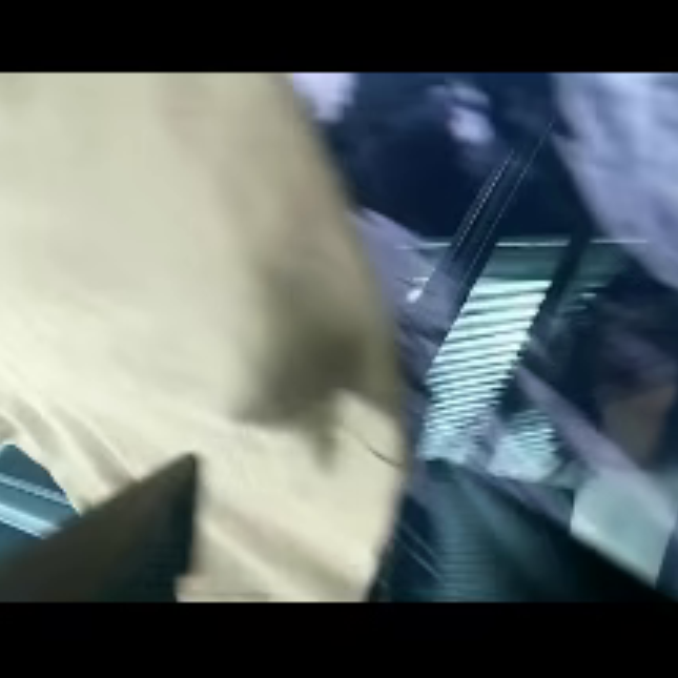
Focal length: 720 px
deeper of the spot at pixel (105, 436) and the spot at pixel (417, 285) = the spot at pixel (105, 436)
the spot at pixel (298, 480) or the spot at pixel (449, 430) farther away = the spot at pixel (298, 480)
far object the spot at pixel (383, 310) vs the spot at pixel (234, 124) = the spot at pixel (383, 310)
d(the spot at pixel (298, 480), the spot at pixel (417, 285)) = 10.3cm
the spot at pixel (547, 206) camera distance = 12.9cm
